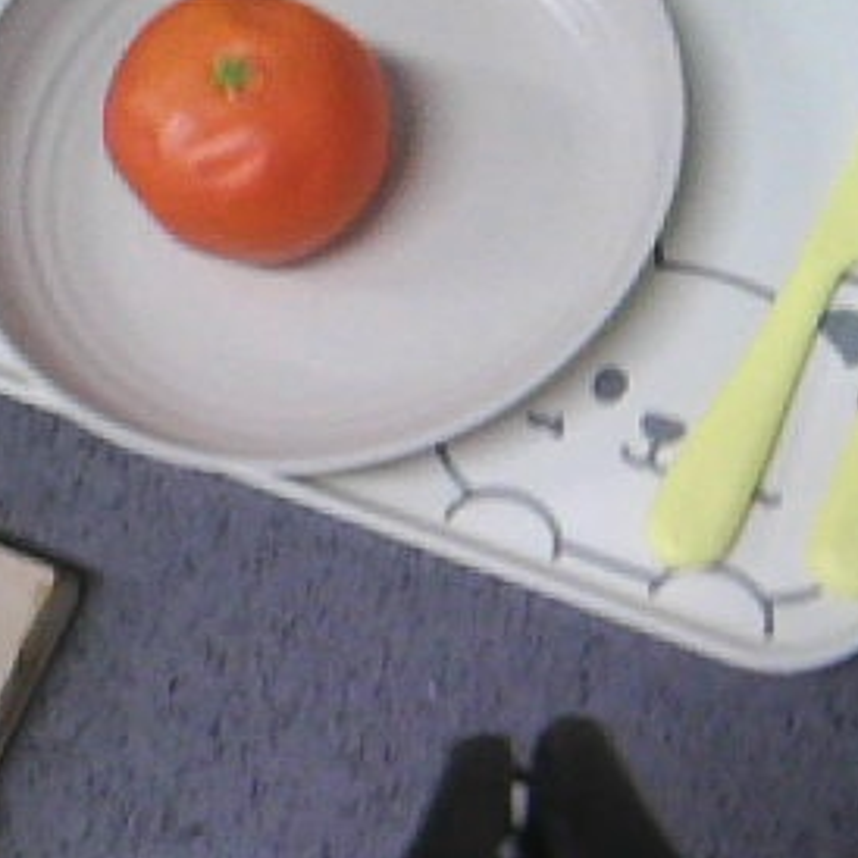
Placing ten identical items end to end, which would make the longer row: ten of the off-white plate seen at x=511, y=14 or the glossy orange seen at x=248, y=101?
the off-white plate
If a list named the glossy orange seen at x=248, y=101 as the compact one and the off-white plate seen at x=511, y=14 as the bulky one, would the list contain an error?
no
